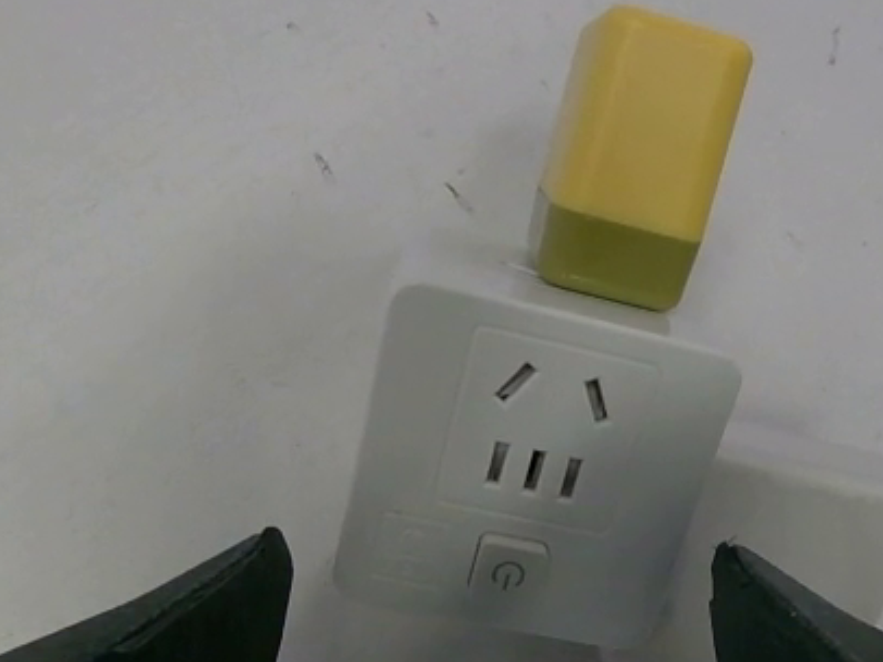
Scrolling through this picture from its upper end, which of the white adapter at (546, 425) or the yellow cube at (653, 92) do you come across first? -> the yellow cube
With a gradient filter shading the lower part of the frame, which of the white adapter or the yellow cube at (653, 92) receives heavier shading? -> the white adapter
